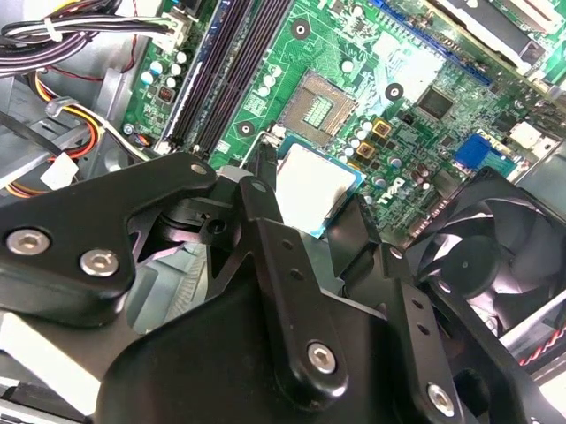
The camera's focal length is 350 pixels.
Between the black fan at pixel [495, 266] and the spot at pixel [318, 261], which is nearer the lens?
the black fan at pixel [495, 266]
Between the socket at pixel [318, 108] and the cpu at pixel [314, 187], which is nearer the lens?
the cpu
Between the spot at pixel [180, 339] and the spot at pixel [301, 243], which is nearer the lens?
the spot at pixel [180, 339]
Between the spot at pixel [177, 272] and the spot at pixel [455, 139], which is nearer the lens?
the spot at pixel [455, 139]
Between the spot at pixel [248, 297] and the spot at pixel [64, 119], which is nearer the lens?
the spot at pixel [248, 297]
need distance the cpu at pixel [314, 187] to the spot at pixel [64, 119]
0.208 m
